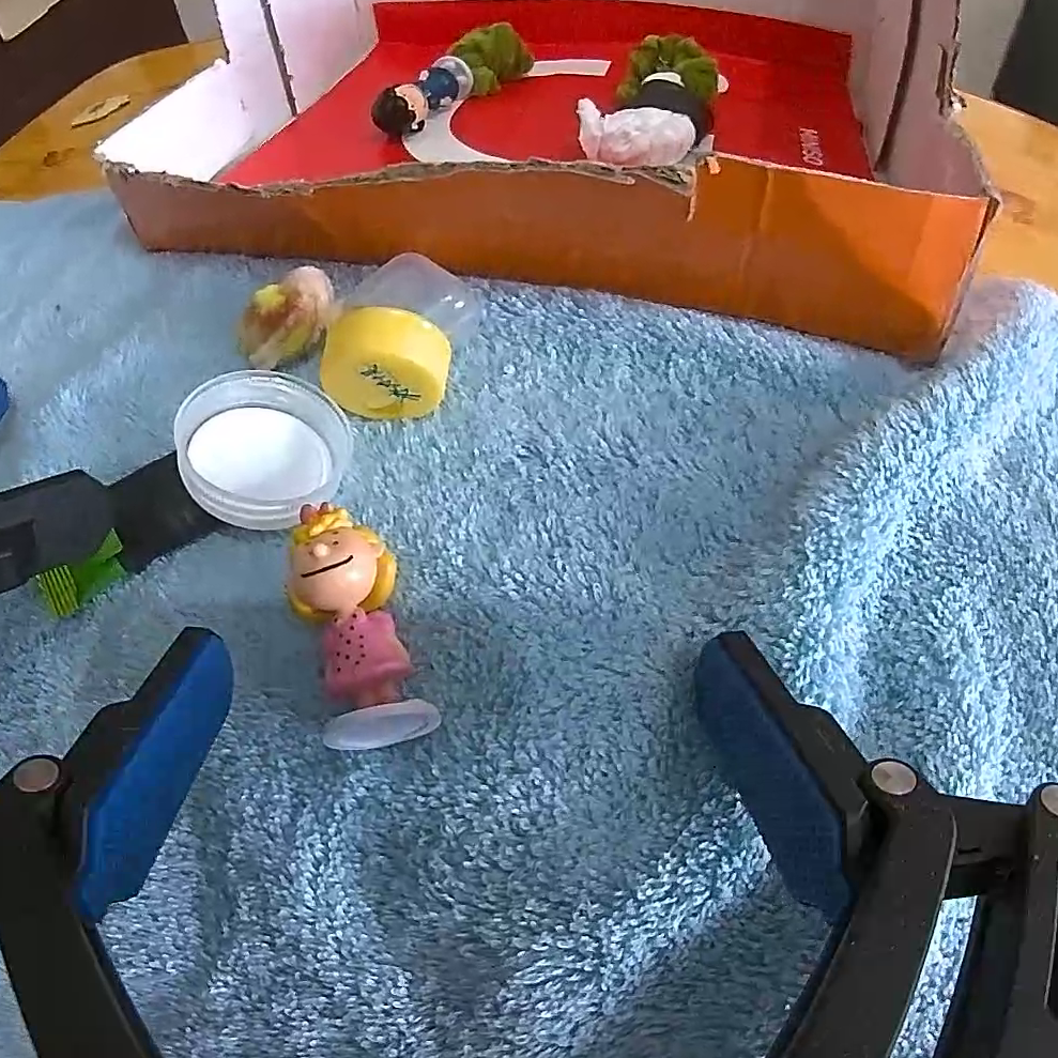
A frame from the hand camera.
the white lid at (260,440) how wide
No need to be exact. 40 mm
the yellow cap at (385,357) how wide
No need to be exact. 28 mm
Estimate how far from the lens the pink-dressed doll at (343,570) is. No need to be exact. 120 mm
